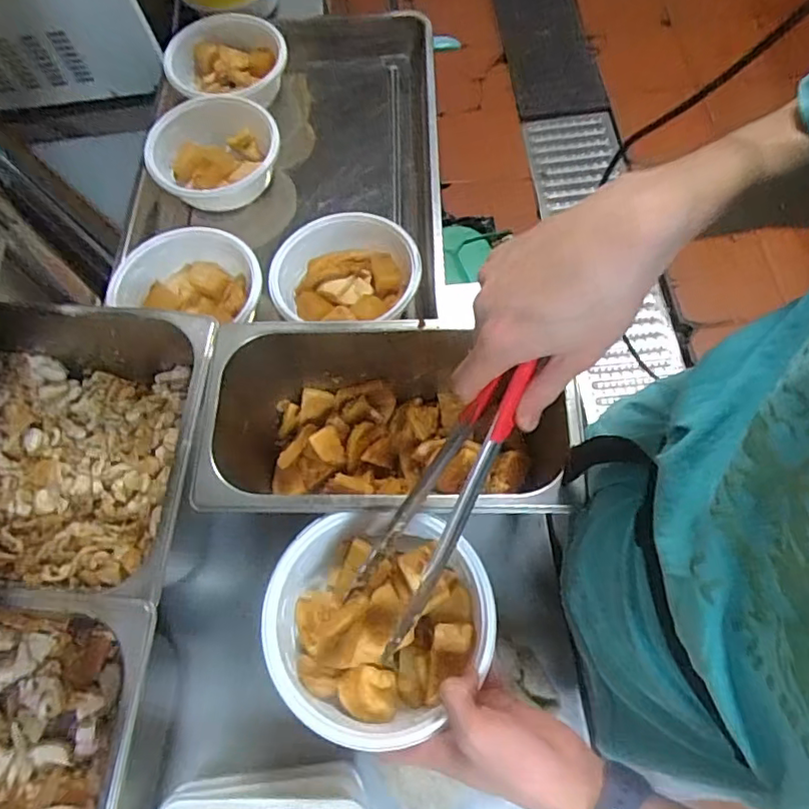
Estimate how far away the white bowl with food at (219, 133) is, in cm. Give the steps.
Endpoints: (143, 152), (279, 152)
True size ~ 17.6 cm
Size in the image = 279 - 143 = 136 px
Focal length ~ 570 px
Depth = focal length * true size / size in the image = 570 * 17.6 / 136 = 73.8 cm
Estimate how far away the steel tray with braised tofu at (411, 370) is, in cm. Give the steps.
Endpoints: (197, 423), (569, 421)
True size ~ 35.2 cm
Size in the image = sqrt((569 - 197)**2 + (423 - 421)**2) = 372 px
Depth = focal length * true size / size in the image = 570 * 35.2 / 372 = 53.9 cm
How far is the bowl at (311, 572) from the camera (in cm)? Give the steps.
Endpoints: (379, 513), (379, 753)
True size ~ 18.7 cm
Size in the image = 753 - 513 = 240 px
Depth = focal length * true size / size in the image = 570 * 18.7 / 240 = 44.4 cm
